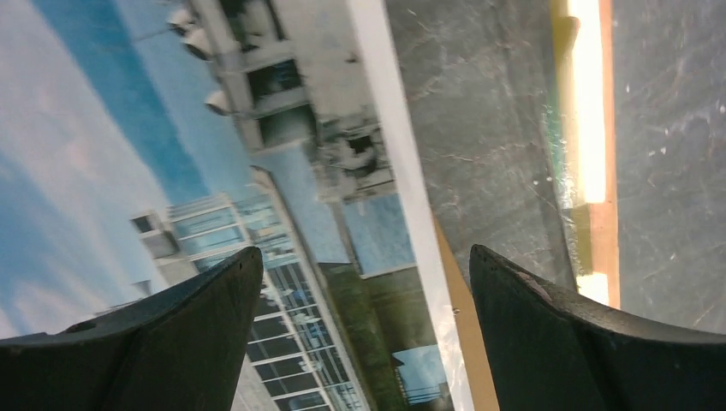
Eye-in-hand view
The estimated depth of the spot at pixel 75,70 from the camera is 6.5 in.
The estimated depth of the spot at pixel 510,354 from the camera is 4.1 in.
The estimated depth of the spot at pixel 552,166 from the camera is 7.8 in.
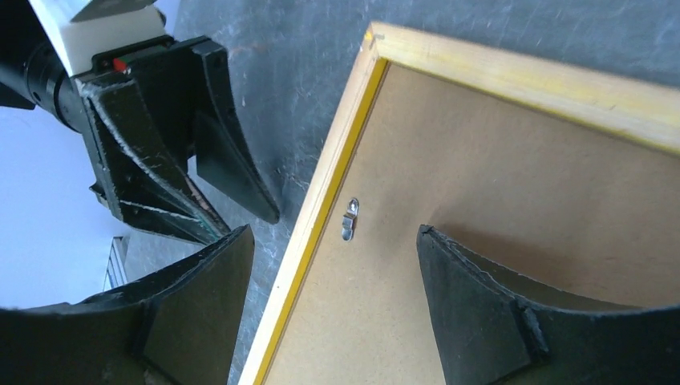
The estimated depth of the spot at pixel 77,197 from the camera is 22.2 in.
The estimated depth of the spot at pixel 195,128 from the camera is 9.2 in.
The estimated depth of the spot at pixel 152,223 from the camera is 8.7 in.
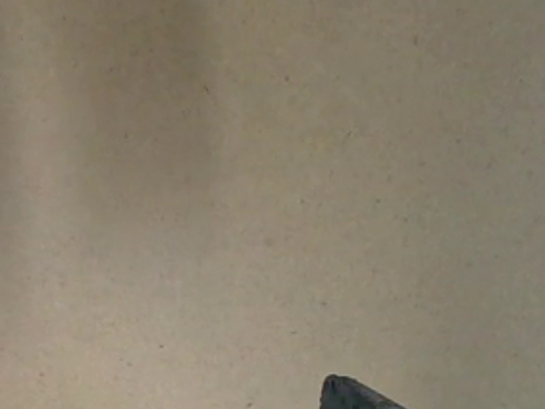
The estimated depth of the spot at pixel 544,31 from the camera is 7.6 in.
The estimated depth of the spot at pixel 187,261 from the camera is 8.1 in.
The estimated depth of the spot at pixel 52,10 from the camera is 7.3 in.
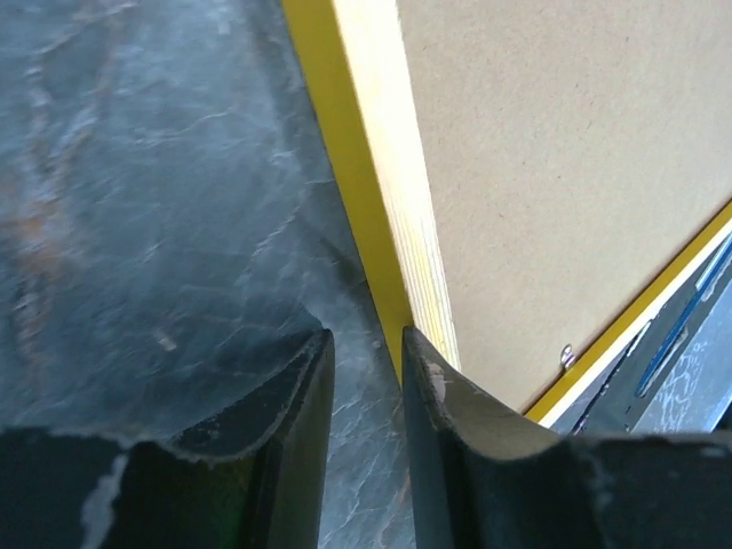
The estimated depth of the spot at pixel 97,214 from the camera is 3.9 in.
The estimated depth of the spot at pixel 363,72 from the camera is 4.3 in.
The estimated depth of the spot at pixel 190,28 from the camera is 3.8 in.
